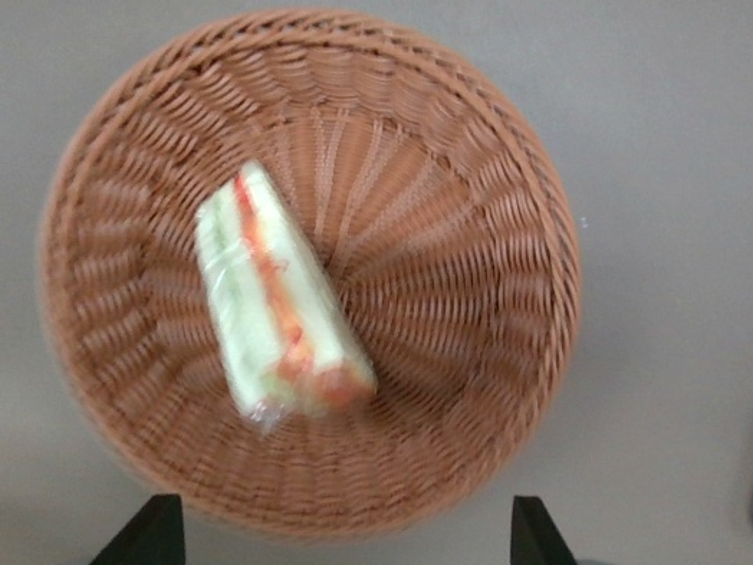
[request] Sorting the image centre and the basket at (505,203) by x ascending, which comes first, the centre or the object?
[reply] The centre
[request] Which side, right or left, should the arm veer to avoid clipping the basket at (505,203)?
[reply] Left
